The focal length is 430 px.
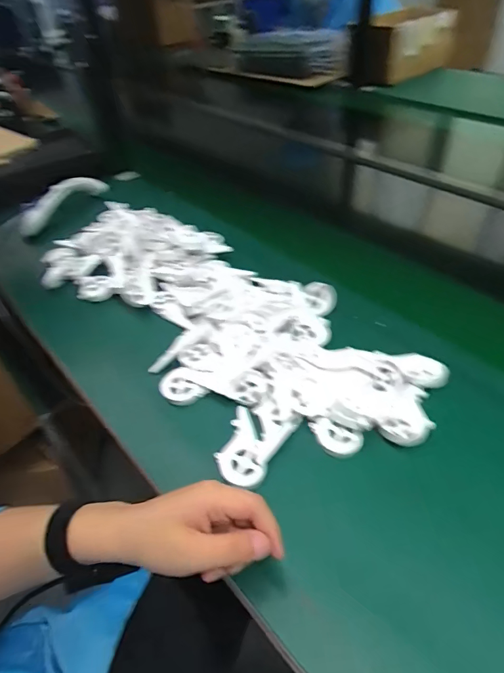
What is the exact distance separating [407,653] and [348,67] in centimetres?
169.0

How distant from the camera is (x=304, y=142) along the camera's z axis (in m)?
1.23

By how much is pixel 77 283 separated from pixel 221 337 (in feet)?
0.96

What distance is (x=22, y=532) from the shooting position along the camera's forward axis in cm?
36.8

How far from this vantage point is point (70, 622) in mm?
461

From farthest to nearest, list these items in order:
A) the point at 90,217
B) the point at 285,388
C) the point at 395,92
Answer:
the point at 395,92 → the point at 90,217 → the point at 285,388

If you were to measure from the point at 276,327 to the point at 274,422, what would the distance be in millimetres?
136

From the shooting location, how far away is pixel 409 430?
0.46 metres

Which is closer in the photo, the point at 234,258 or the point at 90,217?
the point at 234,258

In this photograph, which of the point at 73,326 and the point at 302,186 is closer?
the point at 73,326

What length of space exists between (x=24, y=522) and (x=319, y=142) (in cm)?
110.4

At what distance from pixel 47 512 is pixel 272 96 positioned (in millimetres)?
1658

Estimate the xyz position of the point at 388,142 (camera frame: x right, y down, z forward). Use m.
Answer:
(0.512, -0.728, 1.600)

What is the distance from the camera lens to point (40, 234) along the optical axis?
31.33 inches

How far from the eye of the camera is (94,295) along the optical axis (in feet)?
2.14

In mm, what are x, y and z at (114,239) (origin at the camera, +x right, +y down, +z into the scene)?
(-223, -156, 689)

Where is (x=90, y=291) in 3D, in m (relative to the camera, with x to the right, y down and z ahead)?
(-0.249, -0.069, 0.656)

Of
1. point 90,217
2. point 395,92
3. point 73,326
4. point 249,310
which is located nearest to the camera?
point 249,310

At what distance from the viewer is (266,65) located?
1630 mm

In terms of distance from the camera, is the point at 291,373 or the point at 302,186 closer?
the point at 291,373

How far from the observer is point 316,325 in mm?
582

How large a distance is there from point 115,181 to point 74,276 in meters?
0.41

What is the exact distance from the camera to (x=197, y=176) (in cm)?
203.6
